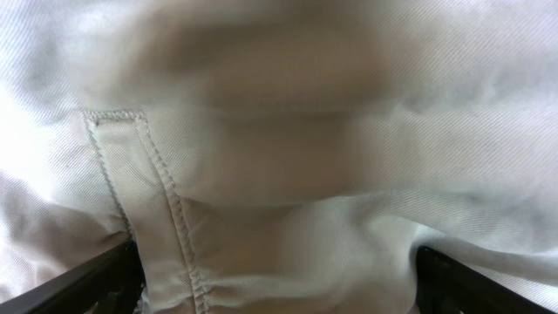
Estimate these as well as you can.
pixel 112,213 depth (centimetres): 9
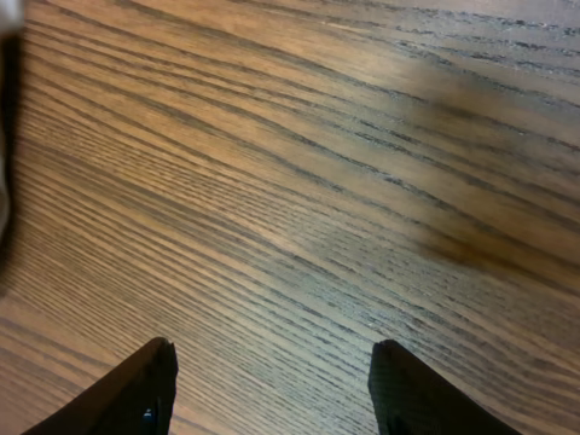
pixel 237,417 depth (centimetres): 17
